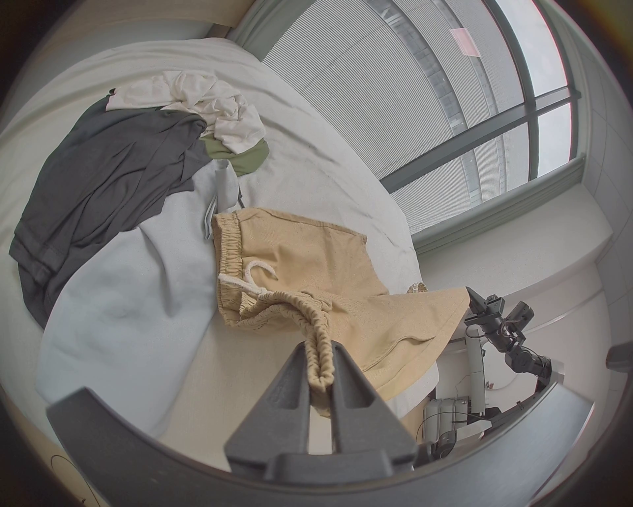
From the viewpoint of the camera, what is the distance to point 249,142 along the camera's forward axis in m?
0.301

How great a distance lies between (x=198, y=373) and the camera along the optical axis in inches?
5.75

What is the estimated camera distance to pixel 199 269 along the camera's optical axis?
18.0 centimetres

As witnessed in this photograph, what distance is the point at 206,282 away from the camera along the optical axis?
0.610 ft

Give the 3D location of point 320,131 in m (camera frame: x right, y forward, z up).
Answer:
(0.023, 0.701, 0.577)

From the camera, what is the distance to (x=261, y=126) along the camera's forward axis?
1.055 feet

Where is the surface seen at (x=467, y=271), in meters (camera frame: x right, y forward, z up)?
(1.640, 1.452, -0.191)

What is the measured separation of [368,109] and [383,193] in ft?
1.987

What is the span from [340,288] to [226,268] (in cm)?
26.2

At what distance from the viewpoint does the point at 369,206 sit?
0.745 meters

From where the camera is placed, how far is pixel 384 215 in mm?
892

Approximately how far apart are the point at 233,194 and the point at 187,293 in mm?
143

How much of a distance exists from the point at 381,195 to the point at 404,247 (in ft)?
1.198

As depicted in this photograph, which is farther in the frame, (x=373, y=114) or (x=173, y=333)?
(x=373, y=114)

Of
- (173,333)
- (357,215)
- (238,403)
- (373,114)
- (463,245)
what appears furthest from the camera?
(463,245)

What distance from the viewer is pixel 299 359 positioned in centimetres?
7.1

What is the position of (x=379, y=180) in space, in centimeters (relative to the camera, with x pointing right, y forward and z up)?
(58.1, 141.1, 66.2)

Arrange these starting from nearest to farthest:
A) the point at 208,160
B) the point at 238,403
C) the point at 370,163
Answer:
1. the point at 238,403
2. the point at 208,160
3. the point at 370,163

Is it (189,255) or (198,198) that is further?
(198,198)

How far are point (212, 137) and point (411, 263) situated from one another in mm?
1148

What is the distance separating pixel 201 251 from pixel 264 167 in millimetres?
250

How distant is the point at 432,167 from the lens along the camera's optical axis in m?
1.105

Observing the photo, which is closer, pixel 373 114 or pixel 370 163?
pixel 373 114
